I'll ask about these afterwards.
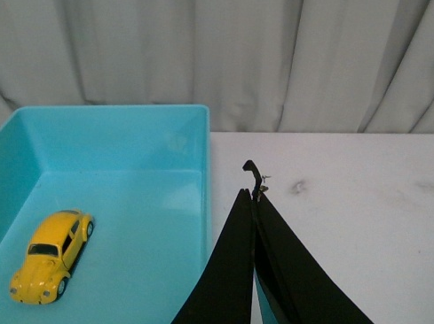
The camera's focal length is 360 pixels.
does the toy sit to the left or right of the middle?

left

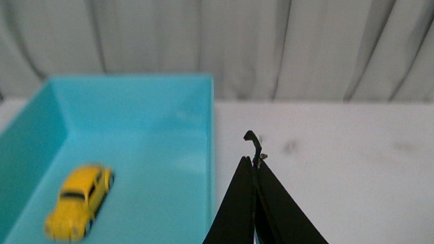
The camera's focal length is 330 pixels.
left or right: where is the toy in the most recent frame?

left

